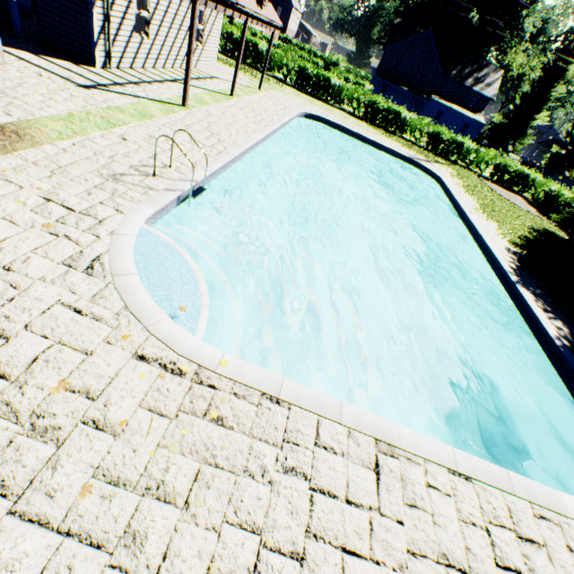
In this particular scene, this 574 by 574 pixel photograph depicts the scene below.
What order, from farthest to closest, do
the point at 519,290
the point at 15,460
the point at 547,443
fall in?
1. the point at 519,290
2. the point at 547,443
3. the point at 15,460

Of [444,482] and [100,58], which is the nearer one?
[444,482]

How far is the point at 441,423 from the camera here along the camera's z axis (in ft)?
22.3

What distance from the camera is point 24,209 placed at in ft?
14.2

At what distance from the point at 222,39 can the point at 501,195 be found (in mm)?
26026

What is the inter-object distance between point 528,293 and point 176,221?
10.7 meters

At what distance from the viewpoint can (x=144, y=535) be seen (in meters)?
2.32

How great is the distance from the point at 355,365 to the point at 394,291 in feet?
16.4

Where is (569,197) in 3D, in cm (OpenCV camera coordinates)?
(2087, -660, 2123)

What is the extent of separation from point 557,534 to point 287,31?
83499 mm

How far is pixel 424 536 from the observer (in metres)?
3.03

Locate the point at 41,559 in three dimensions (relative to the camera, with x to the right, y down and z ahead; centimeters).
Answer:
(-175, 195, 205)

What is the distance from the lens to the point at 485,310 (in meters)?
9.99

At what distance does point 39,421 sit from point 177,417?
118 cm

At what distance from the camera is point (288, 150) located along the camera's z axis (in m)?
19.1

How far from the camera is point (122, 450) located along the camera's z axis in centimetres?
266

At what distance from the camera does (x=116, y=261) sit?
418 cm

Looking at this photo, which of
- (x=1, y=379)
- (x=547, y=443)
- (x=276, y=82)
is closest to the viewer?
(x=1, y=379)

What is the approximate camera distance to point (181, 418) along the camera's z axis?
9.94 ft

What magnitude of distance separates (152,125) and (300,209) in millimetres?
7067

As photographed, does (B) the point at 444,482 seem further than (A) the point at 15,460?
Yes

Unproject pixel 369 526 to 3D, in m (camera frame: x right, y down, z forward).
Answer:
(0.83, 2.43, 2.92)

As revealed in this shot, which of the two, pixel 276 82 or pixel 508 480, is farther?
pixel 276 82
